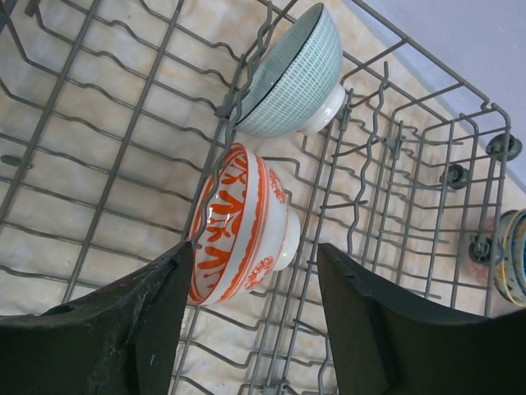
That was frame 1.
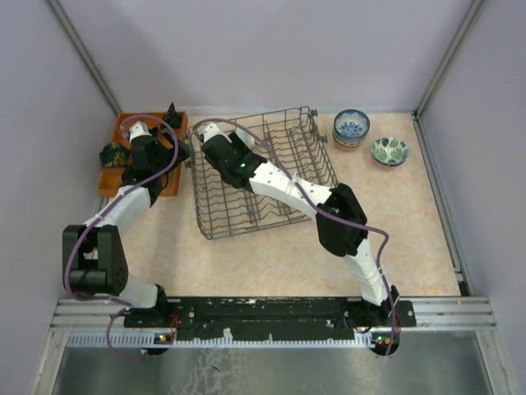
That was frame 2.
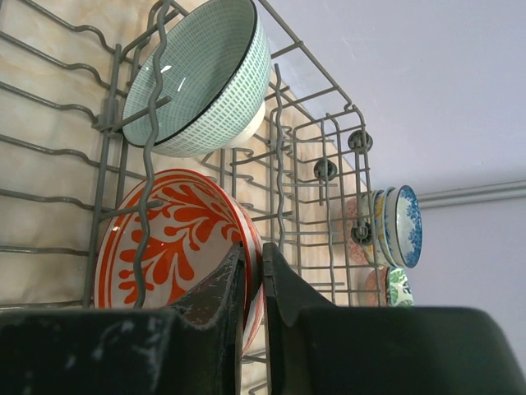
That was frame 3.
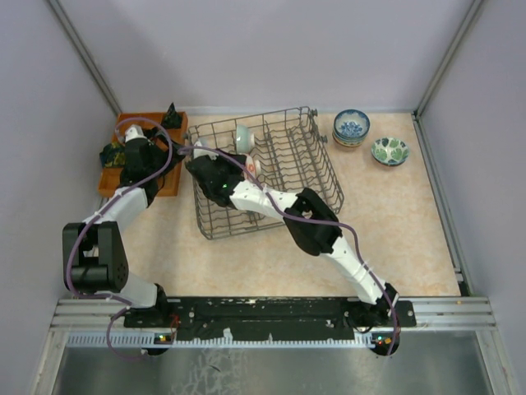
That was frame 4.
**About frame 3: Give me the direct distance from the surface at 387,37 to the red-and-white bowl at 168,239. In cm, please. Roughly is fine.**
About 39 cm.

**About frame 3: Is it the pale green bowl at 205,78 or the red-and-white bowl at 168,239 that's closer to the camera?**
Looks like the red-and-white bowl.

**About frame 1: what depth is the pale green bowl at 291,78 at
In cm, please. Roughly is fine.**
Roughly 20 cm.

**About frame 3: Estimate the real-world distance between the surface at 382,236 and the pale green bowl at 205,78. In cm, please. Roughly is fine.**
It comes to 31 cm.

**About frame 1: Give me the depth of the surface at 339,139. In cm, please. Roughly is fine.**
Roughly 35 cm from the viewpoint.

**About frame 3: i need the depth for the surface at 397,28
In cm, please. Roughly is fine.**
It's 40 cm away.

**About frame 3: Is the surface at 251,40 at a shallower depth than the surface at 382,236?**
Yes

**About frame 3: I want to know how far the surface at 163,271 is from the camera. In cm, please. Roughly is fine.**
It's 19 cm away.

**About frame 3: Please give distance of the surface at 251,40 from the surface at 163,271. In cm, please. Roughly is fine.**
They're about 14 cm apart.

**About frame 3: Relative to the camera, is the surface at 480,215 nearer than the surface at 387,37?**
No

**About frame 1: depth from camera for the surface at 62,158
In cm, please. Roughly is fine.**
Estimated at 24 cm.

